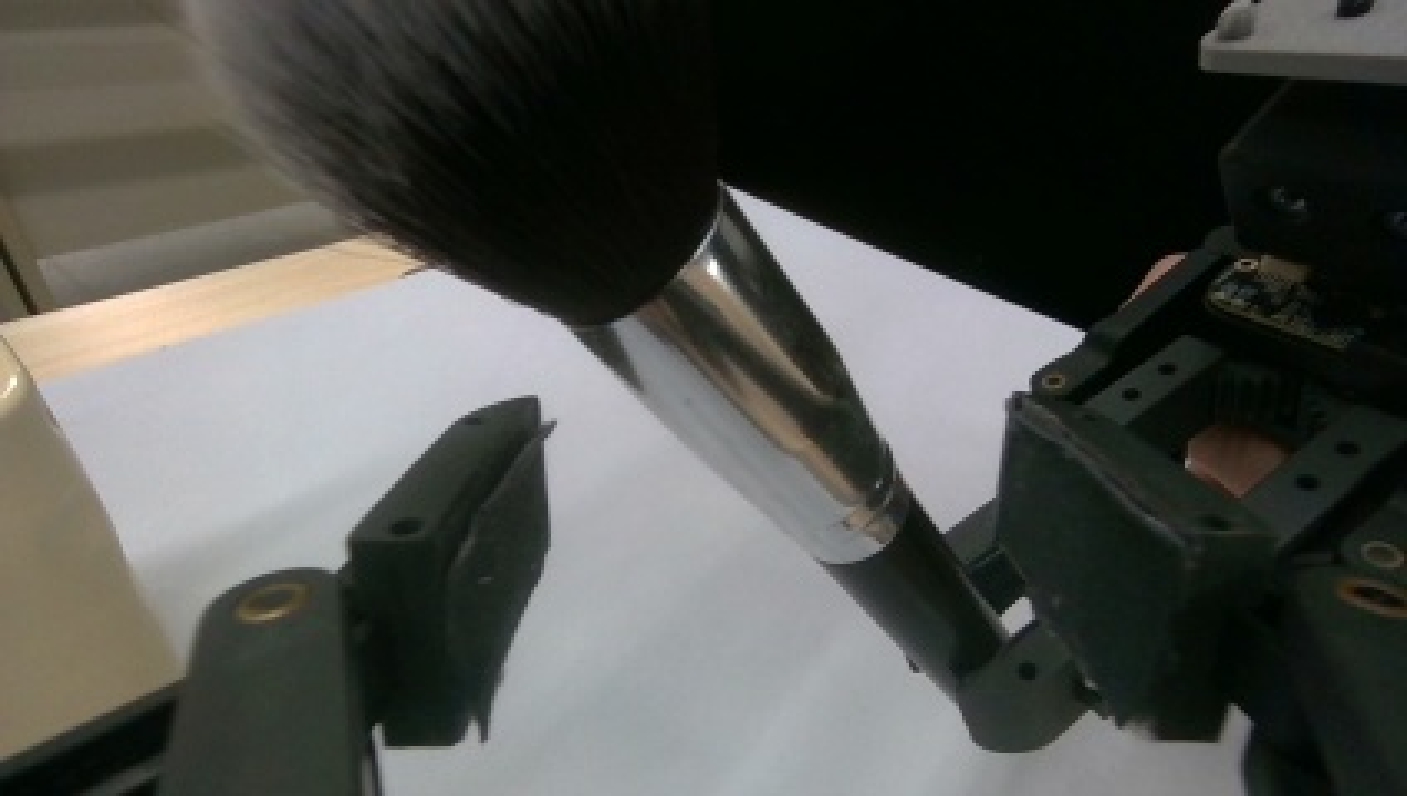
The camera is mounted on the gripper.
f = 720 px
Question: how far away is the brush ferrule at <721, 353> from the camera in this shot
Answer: 0.072 meters

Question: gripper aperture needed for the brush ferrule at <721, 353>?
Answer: 0.019 meters

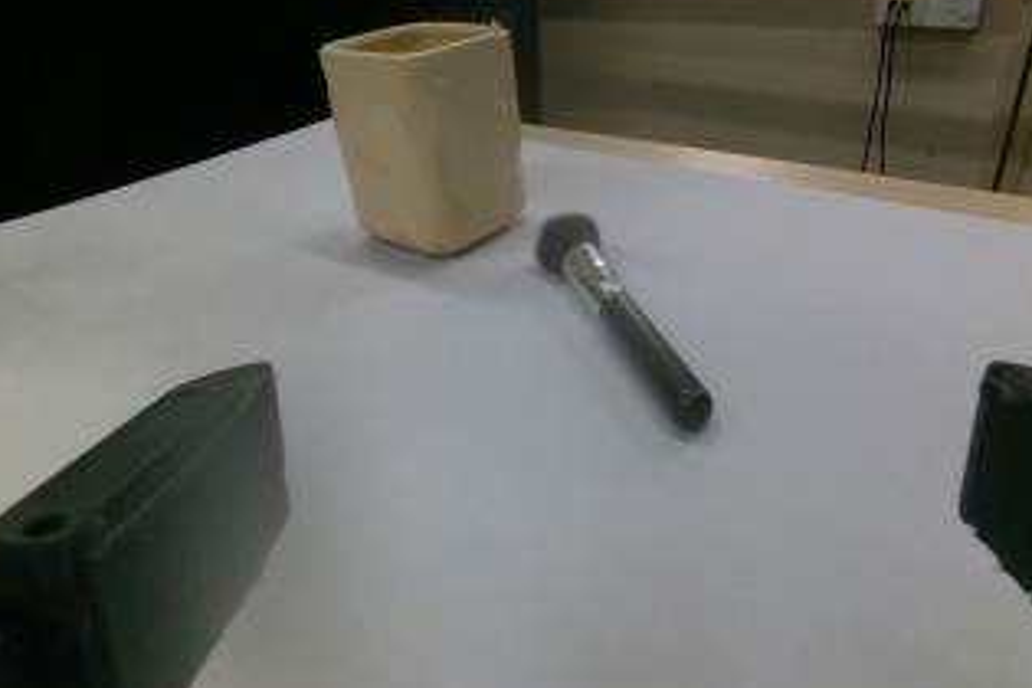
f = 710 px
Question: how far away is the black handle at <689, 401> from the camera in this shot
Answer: 0.252 meters

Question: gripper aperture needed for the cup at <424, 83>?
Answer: 0.096 meters

